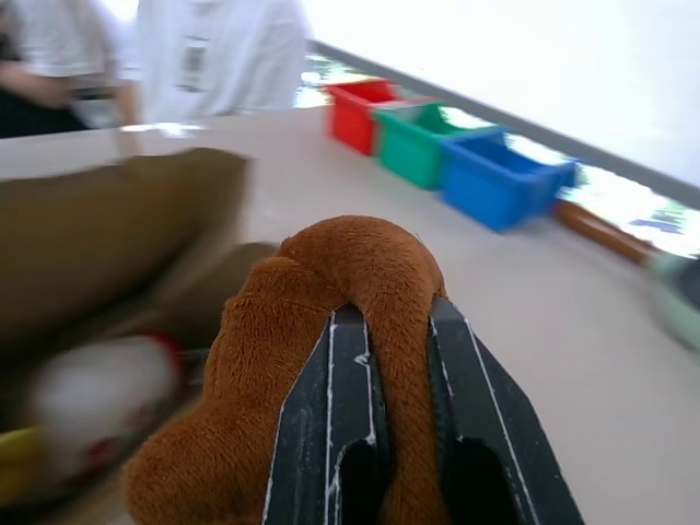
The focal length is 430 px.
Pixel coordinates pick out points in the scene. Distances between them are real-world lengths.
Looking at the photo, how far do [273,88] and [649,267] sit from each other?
787 mm

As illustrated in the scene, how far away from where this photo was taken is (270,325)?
0.365ft

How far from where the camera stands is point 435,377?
0.068m

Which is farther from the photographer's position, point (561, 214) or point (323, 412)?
point (561, 214)

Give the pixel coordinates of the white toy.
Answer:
(104, 394)

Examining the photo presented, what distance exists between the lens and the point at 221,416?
0.095m

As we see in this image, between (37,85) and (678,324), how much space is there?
1.068 meters

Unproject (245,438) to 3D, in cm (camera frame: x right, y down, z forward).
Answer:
(-2.1, 3.7, 8.9)

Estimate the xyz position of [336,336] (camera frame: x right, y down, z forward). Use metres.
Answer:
(-0.001, 0.013, 0.074)

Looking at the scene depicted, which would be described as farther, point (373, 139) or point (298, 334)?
point (373, 139)

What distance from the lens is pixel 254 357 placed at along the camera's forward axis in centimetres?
10.7

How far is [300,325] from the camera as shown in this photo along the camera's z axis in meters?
0.111

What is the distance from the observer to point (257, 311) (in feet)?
0.374

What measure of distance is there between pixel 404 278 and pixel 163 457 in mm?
61

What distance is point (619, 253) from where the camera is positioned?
1.580 feet

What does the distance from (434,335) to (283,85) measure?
97.1 centimetres

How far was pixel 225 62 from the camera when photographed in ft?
2.992

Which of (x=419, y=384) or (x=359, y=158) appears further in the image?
(x=359, y=158)
